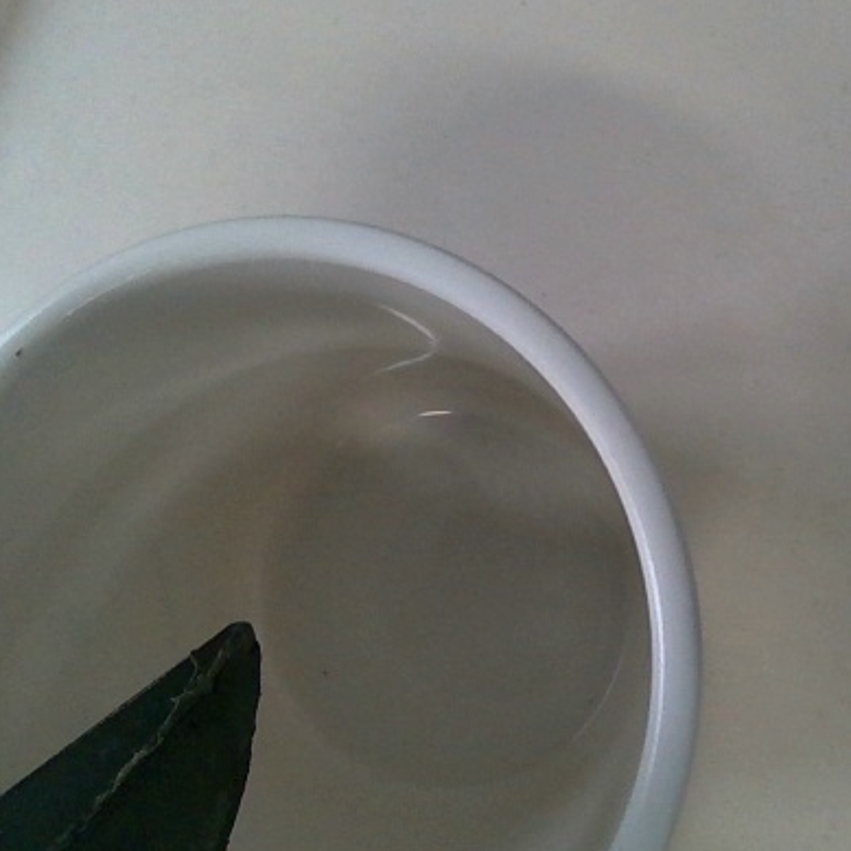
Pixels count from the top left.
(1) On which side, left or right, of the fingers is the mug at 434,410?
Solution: From what I can see, left.
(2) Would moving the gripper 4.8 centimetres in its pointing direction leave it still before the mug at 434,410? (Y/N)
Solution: Y.
